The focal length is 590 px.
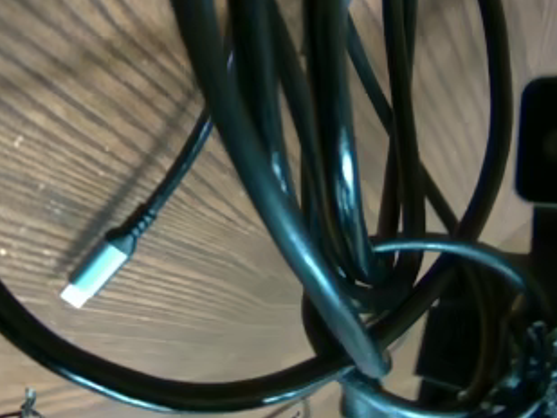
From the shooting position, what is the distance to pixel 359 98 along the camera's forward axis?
25.1 cm

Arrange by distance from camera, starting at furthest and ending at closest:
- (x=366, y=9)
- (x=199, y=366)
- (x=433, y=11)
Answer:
1. (x=199, y=366)
2. (x=433, y=11)
3. (x=366, y=9)

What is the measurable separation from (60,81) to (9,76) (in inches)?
0.54

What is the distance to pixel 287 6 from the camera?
176mm

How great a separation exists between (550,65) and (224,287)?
0.254 metres

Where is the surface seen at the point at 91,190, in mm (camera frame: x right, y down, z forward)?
(-56, -6, 170)

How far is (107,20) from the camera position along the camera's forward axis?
0.432 feet

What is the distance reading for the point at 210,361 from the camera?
378 millimetres

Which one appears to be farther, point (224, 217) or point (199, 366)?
point (199, 366)

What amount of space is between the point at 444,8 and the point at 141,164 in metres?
0.140

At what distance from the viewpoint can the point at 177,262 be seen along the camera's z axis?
0.799 ft

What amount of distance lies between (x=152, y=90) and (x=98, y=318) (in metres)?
0.112

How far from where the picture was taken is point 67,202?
0.167m

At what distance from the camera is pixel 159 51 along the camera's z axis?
15.1cm

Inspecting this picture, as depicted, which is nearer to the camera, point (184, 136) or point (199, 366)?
point (184, 136)

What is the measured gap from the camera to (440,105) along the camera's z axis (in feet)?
1.064

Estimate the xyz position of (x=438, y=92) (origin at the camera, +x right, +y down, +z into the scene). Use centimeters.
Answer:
(7.6, -5.6, 30.7)

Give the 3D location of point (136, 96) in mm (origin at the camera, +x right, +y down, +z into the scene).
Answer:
(-38, -31, 156)

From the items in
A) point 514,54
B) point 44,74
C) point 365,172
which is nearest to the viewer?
point 44,74

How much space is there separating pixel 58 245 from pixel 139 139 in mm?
44

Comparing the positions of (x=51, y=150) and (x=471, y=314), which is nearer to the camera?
(x=51, y=150)

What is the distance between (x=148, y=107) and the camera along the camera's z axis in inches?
6.40
